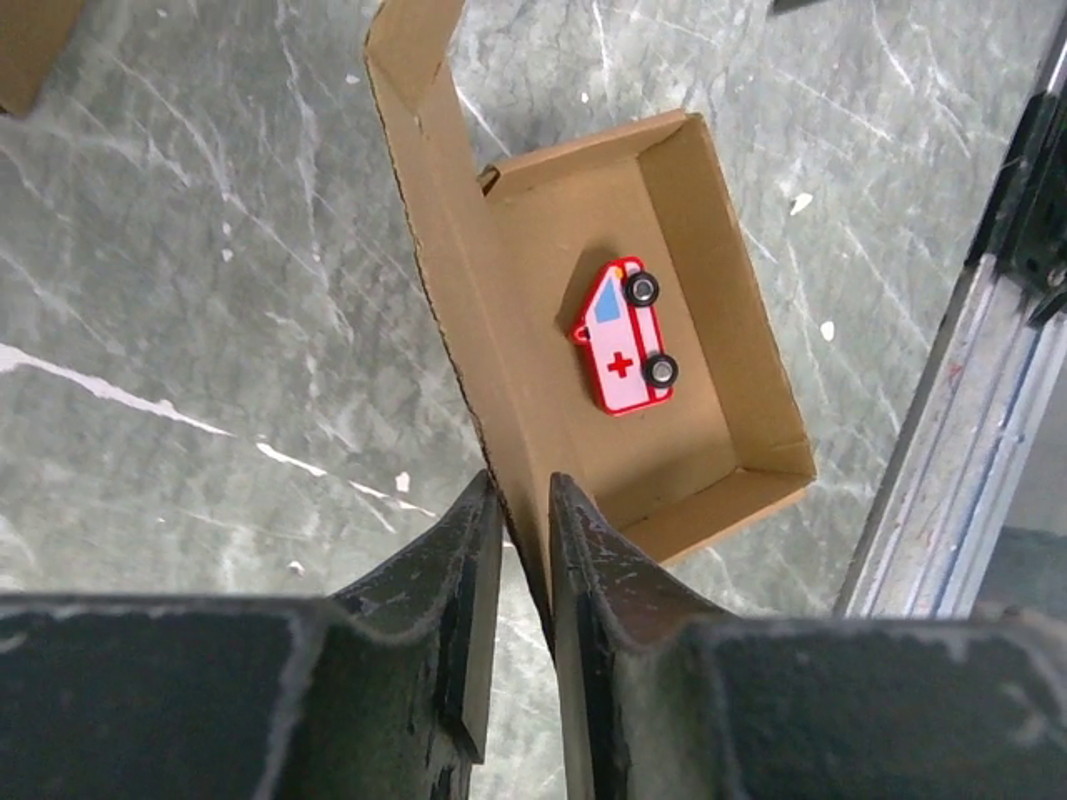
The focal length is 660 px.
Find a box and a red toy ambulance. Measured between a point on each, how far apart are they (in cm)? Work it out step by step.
Box: pixel (646, 187), depth ≈ 32.0 cm
Red toy ambulance: pixel (617, 329), depth ≈ 30.6 cm
Difference across the image ≈ 7.3 cm
Depth difference = 32.0 - 30.6 = 1.4 cm
Total distance = √(difference across the image² + depth difference²) = √(7.3² + 1.4²) = 7.4 cm
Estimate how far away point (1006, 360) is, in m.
0.400
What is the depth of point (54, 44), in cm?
24.4
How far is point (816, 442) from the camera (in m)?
0.362
